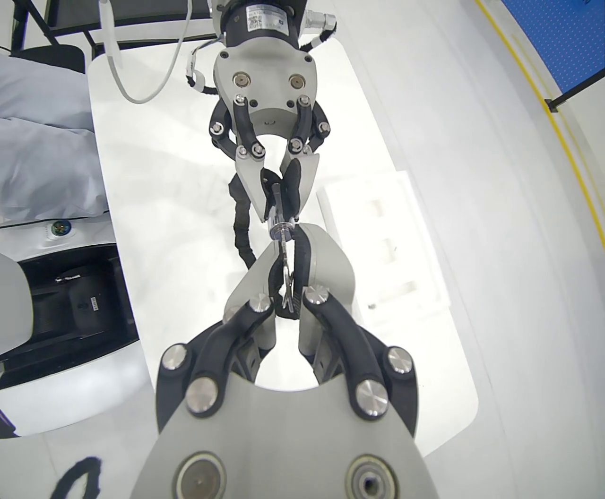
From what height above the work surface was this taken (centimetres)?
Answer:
The camera is at 43.7 cm.
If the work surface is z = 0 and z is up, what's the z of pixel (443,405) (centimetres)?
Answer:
Its height is 0.0 cm.
